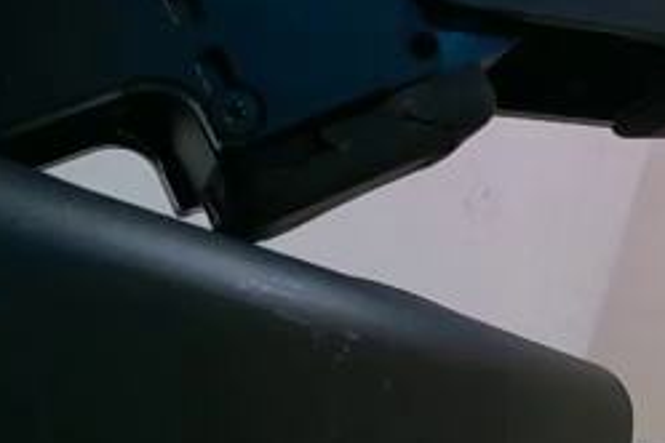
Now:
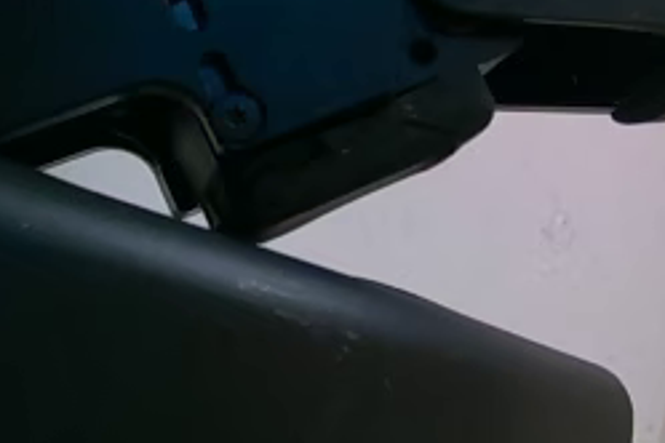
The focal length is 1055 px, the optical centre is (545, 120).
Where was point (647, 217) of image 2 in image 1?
[575, 202]
